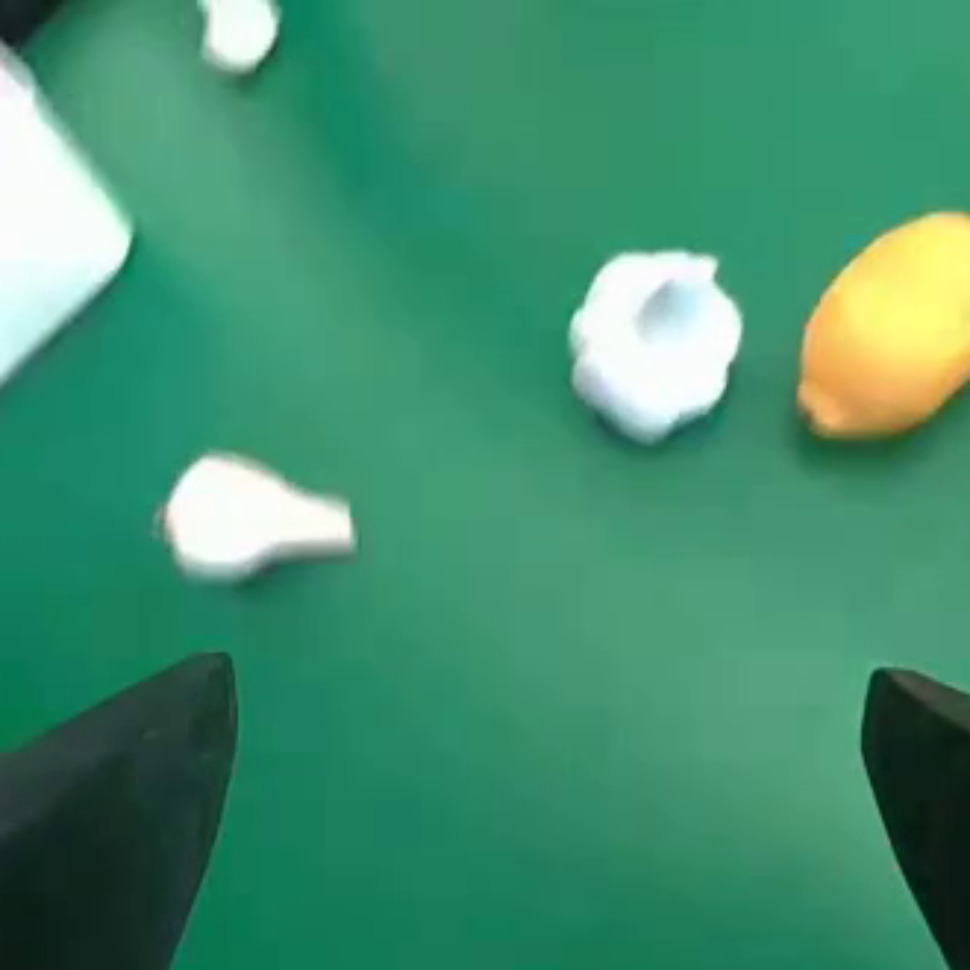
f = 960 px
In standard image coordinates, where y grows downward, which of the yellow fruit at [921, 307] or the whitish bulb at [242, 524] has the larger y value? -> the whitish bulb
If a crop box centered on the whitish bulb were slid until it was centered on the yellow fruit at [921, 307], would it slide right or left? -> right
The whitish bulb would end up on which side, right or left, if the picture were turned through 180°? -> right
